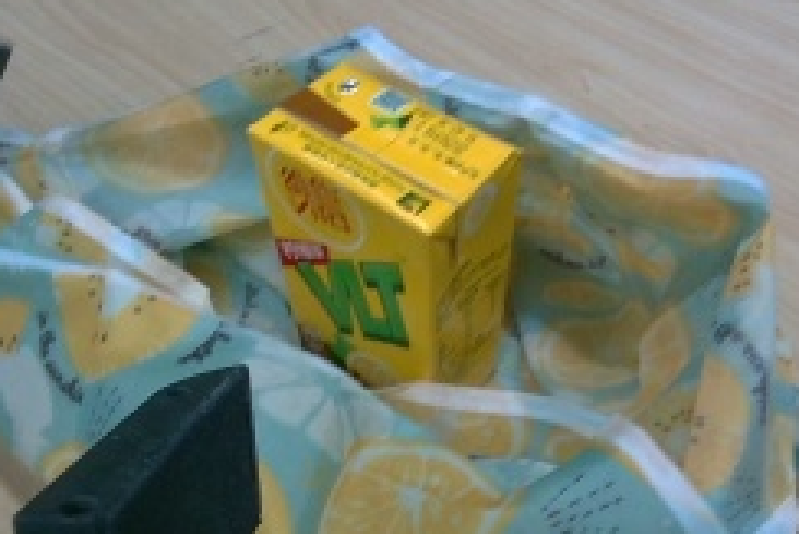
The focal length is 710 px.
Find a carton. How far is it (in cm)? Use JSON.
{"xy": [388, 211], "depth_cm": 17.4}
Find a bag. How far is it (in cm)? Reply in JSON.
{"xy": [437, 519], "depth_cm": 17.0}
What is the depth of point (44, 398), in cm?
20.7
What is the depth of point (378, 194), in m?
0.17
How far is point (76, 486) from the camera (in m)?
0.07
